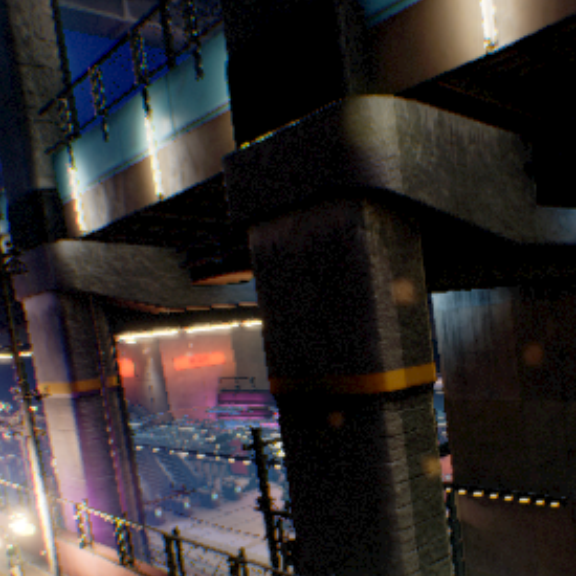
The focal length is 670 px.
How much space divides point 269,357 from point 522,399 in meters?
9.95

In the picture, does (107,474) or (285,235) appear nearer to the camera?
(285,235)

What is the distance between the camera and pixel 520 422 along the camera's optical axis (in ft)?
63.4

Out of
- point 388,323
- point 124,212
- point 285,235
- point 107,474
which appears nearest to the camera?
point 388,323

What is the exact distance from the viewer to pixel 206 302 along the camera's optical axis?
79.3 ft

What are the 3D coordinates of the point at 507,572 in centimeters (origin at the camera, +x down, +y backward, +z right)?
(930, -1993, 712)

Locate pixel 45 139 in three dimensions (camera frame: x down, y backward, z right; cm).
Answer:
(-418, -2282, -692)

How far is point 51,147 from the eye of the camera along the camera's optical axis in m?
22.9

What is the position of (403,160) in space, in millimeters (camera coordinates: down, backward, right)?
(-1919, -10610, 1843)

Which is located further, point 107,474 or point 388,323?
point 107,474

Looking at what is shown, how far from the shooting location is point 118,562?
15676mm

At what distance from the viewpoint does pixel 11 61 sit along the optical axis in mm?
22855

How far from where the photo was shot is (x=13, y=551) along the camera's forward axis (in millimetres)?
16537

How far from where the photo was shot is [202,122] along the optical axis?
1561cm

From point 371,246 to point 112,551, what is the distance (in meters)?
11.1

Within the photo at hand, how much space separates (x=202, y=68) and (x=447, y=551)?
10.9m

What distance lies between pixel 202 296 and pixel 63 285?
433 centimetres

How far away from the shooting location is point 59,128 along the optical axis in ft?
75.8

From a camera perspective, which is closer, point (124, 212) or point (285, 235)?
point (285, 235)

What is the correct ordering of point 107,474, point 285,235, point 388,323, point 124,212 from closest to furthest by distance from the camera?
1. point 388,323
2. point 285,235
3. point 124,212
4. point 107,474

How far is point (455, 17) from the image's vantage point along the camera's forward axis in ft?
32.0

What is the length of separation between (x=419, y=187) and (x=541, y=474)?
12070mm

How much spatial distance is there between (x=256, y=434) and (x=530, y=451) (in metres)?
9.39
